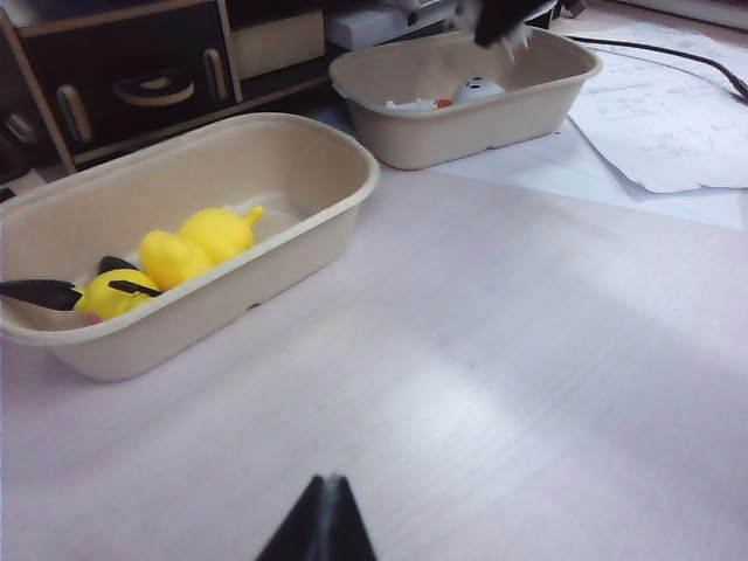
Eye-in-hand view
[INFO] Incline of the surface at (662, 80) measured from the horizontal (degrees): 0
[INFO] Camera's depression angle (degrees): 43
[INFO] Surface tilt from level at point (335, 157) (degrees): 73
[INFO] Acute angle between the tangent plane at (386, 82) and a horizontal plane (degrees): 73
